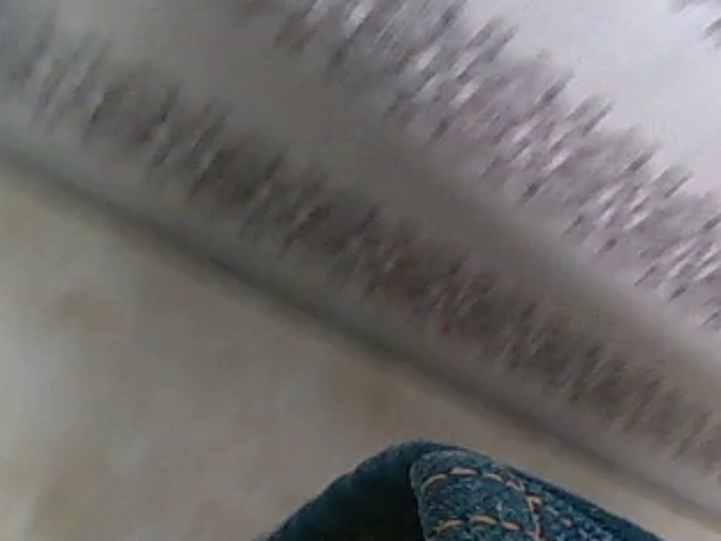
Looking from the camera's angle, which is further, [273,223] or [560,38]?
[273,223]

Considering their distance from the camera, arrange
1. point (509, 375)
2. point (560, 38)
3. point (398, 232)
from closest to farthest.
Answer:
point (560, 38)
point (398, 232)
point (509, 375)

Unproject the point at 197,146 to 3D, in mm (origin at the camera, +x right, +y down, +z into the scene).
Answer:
(-81, -61, 473)

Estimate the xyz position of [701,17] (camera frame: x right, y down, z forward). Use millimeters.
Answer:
(134, -99, 352)

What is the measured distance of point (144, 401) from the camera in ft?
1.596

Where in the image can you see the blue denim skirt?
(502, 537)

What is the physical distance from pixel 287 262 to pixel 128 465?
0.488 feet

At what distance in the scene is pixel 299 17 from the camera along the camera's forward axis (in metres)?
0.391

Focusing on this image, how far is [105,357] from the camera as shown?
48.3 centimetres

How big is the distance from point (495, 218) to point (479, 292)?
7.2 cm

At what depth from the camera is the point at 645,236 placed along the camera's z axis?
0.469m

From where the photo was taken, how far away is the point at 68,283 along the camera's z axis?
48.6 cm

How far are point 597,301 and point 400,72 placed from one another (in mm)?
200

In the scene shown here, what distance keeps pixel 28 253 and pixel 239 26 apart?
17.0 cm

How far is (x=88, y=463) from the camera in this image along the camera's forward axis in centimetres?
45.7

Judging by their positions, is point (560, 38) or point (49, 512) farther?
point (49, 512)

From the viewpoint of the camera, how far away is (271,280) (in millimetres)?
554

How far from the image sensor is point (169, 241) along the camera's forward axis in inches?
20.90
